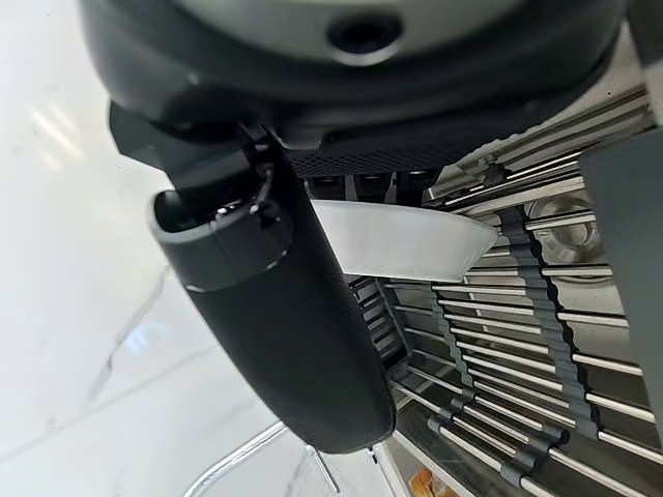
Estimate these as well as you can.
[request] Compare the depth of the spot at (71,346) and the spot at (430,254). Which is farther?
[reply] The spot at (71,346).
[request] what is distance between the spot at (649,308) and the spot at (430,254)
Answer in centimeters.
[reply] 6.8 centimeters.
[request] Camera-to-spot at (649,308) range in centimeters?
[reply] 9.6 centimeters.
[request] Work out whether the spot at (190,368) or the spot at (308,133) is the more distant one.
[reply] The spot at (190,368).
[request] What is the distance between the camera and the spot at (369,208) in centimeters?
[reply] 11.4 centimeters.
[request] What's the z-distance of the spot at (412,179) from the camera in centimeters?
[reply] 12.0 centimeters.
